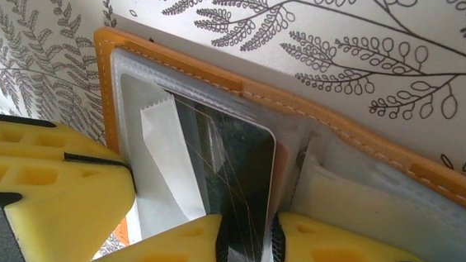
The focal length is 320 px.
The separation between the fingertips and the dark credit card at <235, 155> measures 2.6 centimetres.
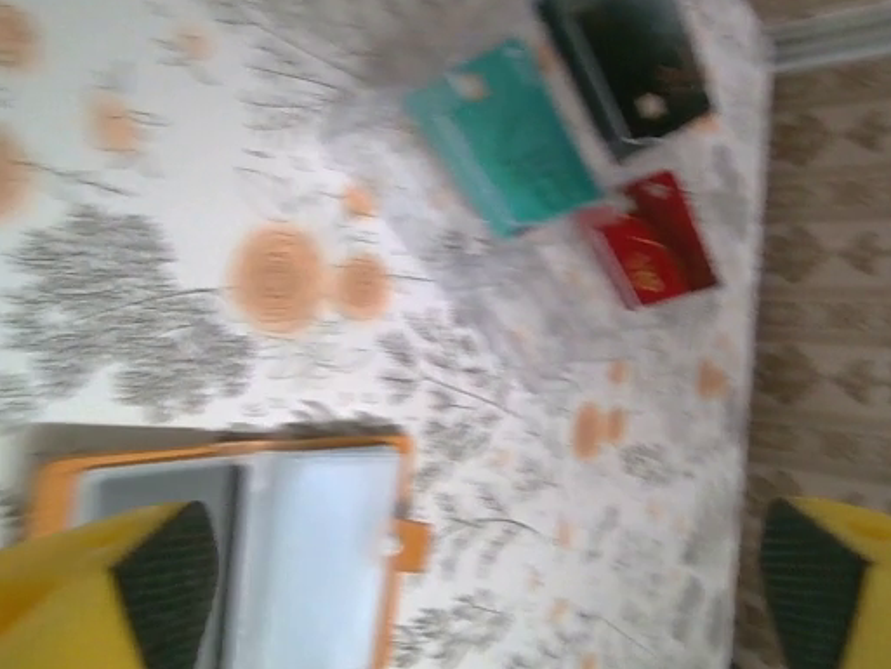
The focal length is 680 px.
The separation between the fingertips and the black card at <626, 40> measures 24.4 centimetres.
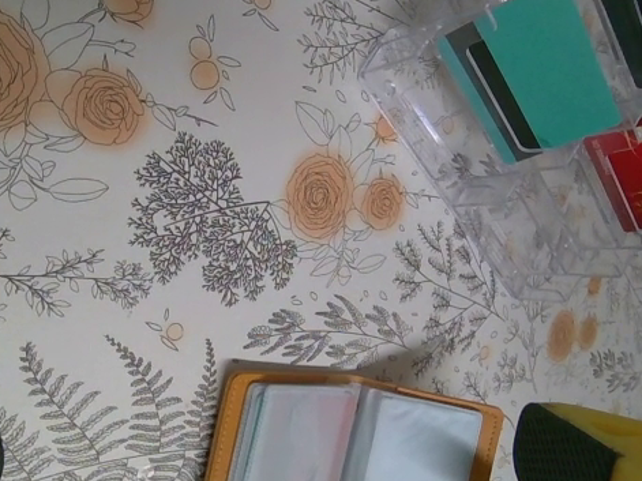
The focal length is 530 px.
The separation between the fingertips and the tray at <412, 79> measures 22.6 centimetres.
